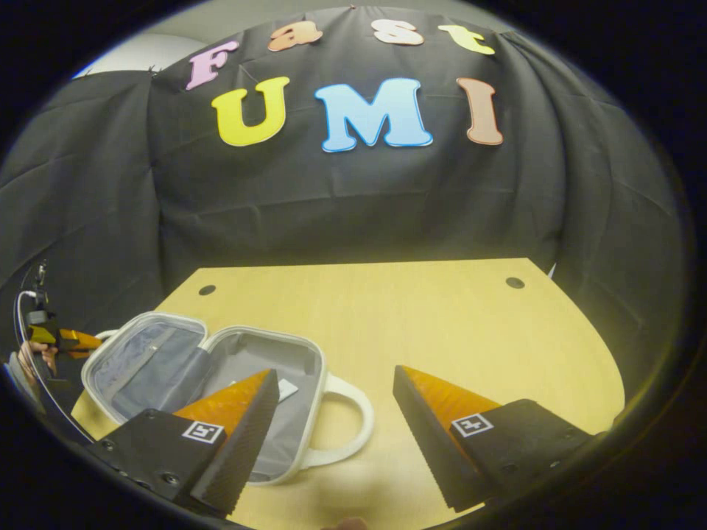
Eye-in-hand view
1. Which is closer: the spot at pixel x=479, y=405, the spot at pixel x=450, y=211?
spot at pixel x=479, y=405
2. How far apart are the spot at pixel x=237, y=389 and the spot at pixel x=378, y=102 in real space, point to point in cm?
80.4
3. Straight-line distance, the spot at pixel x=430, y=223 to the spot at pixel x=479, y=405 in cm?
70.9
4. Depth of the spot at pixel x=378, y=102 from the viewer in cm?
55.6
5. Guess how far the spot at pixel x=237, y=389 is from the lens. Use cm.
10.4
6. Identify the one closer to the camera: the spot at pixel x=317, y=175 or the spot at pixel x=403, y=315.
spot at pixel x=403, y=315
